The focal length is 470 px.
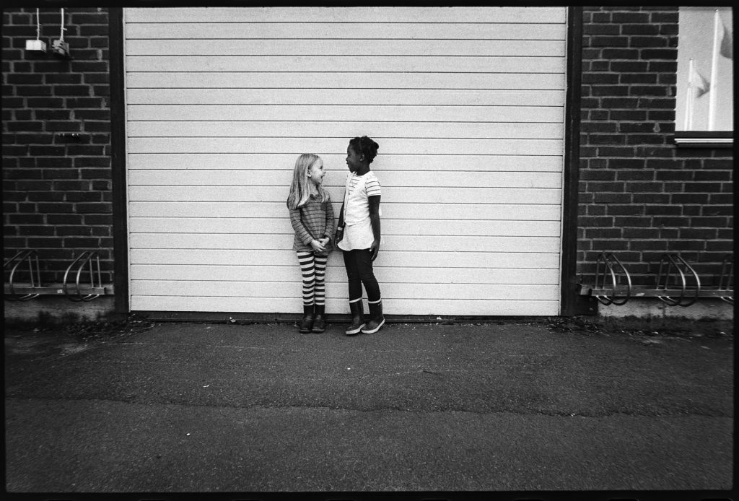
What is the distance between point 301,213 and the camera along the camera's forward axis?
4504mm

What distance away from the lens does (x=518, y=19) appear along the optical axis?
4.66 meters

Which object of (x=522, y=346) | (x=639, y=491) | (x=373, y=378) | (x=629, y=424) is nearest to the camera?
(x=639, y=491)

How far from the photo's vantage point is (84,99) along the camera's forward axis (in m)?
4.73

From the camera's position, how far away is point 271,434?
2.80 metres

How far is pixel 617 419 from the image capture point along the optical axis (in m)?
2.98

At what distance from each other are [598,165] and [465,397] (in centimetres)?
282

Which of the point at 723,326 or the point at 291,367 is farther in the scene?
the point at 723,326

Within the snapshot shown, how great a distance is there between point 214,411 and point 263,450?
606 millimetres

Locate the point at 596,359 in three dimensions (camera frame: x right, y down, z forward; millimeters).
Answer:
(1879, 905, 3889)

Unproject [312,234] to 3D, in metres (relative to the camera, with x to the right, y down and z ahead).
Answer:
(-0.54, -0.15, 4.50)

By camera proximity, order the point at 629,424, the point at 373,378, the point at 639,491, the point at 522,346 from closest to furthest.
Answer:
the point at 639,491
the point at 629,424
the point at 373,378
the point at 522,346

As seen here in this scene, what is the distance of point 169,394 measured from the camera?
3.30 meters

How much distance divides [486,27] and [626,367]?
3.41m

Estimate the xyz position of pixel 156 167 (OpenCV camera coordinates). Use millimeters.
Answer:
(-2188, -858, 4836)

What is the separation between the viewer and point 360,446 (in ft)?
8.77

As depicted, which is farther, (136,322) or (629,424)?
(136,322)

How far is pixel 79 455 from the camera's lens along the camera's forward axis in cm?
261

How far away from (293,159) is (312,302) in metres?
1.46

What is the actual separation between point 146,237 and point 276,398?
2.63m

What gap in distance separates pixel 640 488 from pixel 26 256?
214 inches

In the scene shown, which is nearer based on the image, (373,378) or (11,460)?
(11,460)

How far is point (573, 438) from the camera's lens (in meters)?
2.76
